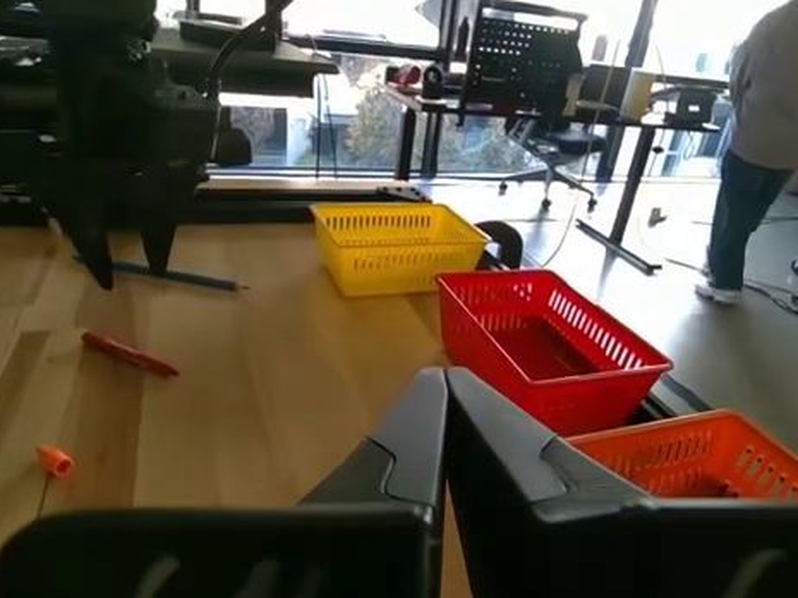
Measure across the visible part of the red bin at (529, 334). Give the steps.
Actual size: about 16.8 cm
Edge pixels: (447, 275), (632, 413)
Size in pixels = sqrt((632 - 447)^2 + (413 - 275)^2) = 231 px
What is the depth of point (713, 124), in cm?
271.2
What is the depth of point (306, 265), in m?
0.571
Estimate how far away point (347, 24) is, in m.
3.302
